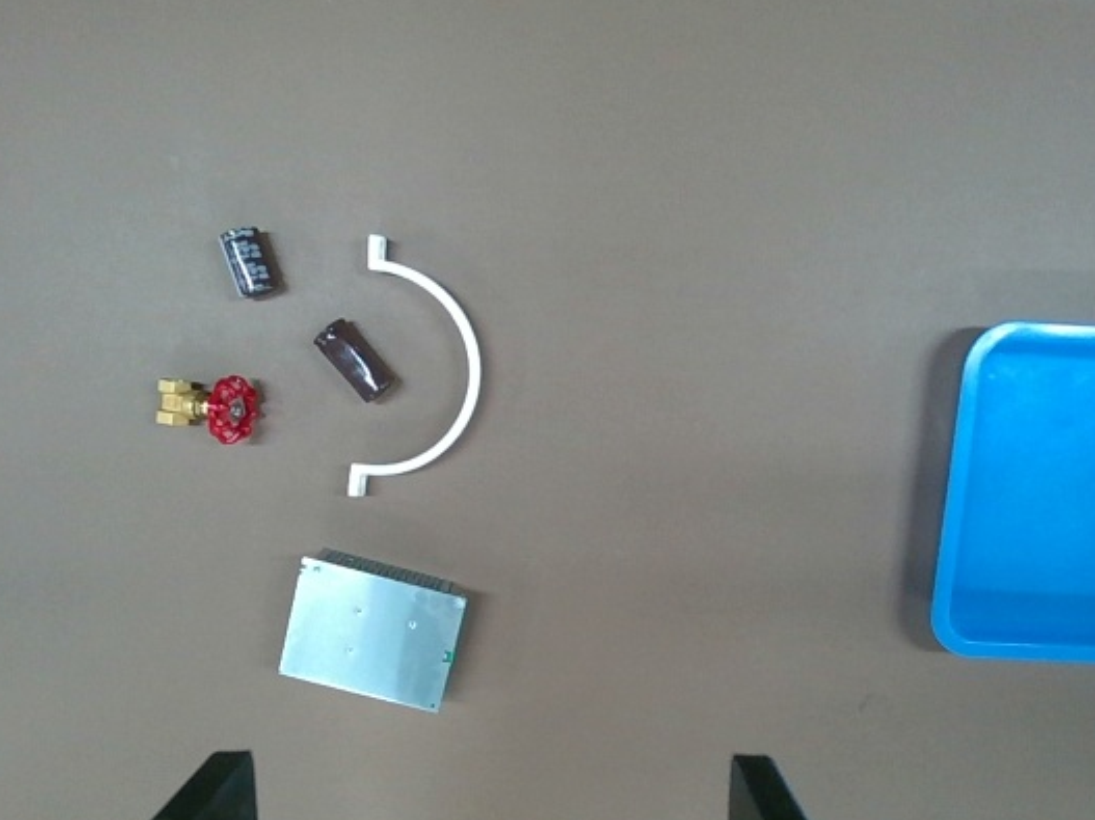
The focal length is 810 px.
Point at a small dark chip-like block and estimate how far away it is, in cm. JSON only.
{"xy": [339, 341], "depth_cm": 59.8}
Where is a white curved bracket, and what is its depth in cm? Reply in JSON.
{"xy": [377, 248], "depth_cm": 59.3}
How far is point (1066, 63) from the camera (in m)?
0.594
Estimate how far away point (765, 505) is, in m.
0.648
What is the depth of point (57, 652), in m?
0.666
